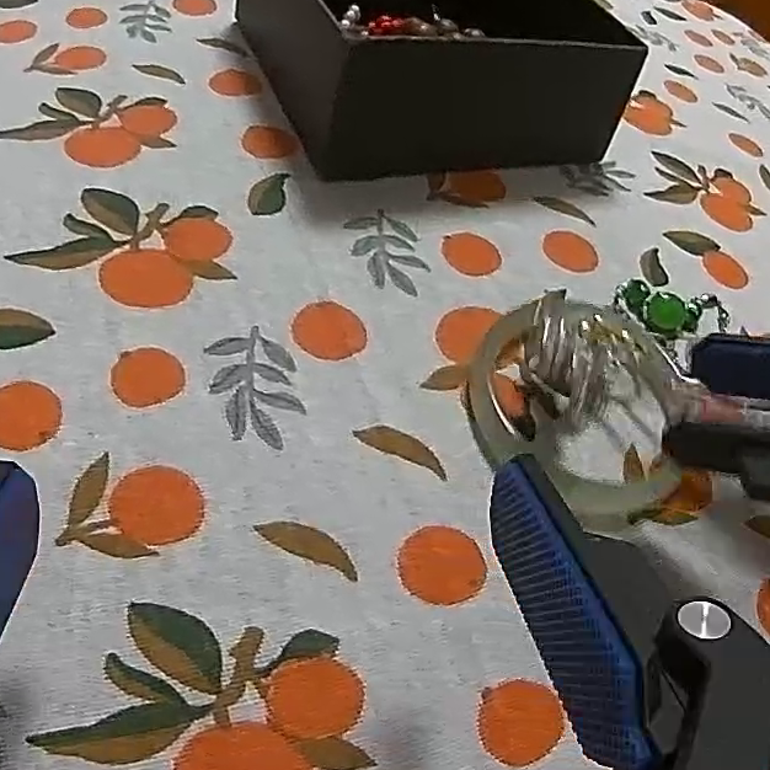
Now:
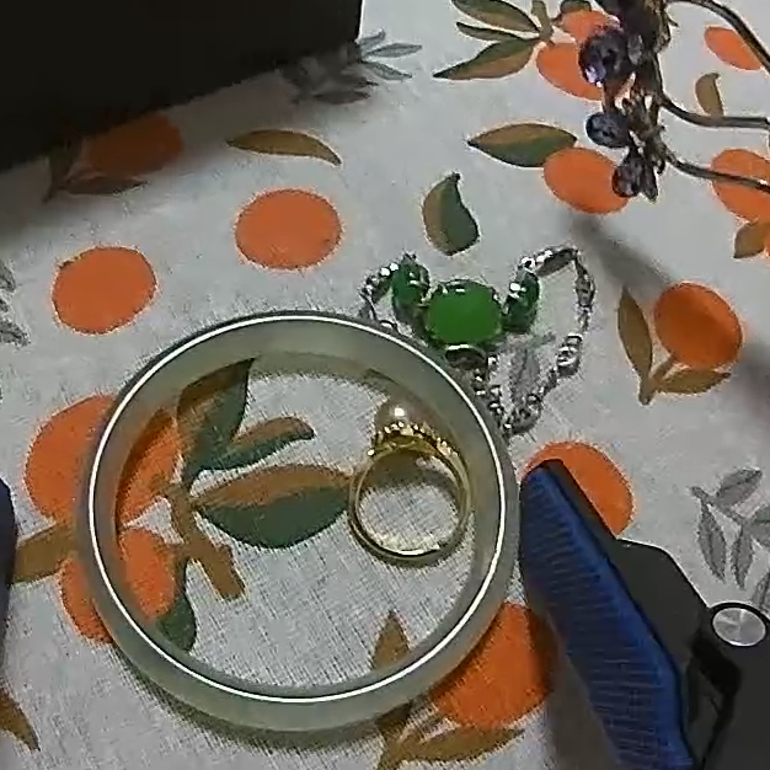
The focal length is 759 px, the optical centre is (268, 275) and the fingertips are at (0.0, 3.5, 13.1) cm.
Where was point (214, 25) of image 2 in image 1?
[540, 128]
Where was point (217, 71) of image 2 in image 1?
[529, 157]
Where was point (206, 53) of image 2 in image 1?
[528, 143]
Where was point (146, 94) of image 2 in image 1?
[490, 157]
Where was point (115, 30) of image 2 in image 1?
[494, 113]
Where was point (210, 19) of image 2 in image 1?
[540, 124]
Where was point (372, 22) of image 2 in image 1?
[610, 154]
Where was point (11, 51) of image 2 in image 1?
[443, 105]
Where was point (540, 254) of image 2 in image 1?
[702, 296]
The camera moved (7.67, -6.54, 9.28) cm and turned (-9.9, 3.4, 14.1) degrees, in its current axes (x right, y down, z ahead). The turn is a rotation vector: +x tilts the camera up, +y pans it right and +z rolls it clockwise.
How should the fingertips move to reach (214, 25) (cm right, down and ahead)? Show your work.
Same point in image 1: (540, 128)
Lens distortion: too large to triangulate
Estimated depth ≈ 16.5 cm
Right of the camera ≈ -1.2 cm
Down from the camera ≈ -5.7 cm
From the fingertips = (right, down, depth) - fingertips = (-1.2, -5.7, 16.5) - (0.0, 3.5, 13.1) = (-1.2, -9.2, 3.4) cm
Between the fingers? no
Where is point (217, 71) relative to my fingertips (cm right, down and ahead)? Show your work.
Same point in image 1: (529, 157)
Lens distortion: too large to triangulate
Estimated depth ≈ 17.7 cm
Right of the camera = (x - centre x) · depth / focal length = (217 - 268) · 17.7 / 759 = -1.2 cm
Down from the camera = (y - centre y) · depth / focal length = (71 - 275) · 17.7 / 759 = -4.8 cm
From the fingertips = (right, down, depth) - fingertips = (-1.2, -4.8, 17.7) - (0.0, 3.5, 13.1) = (-1.2, -8.3, 4.6) cm
Between the fingers? no
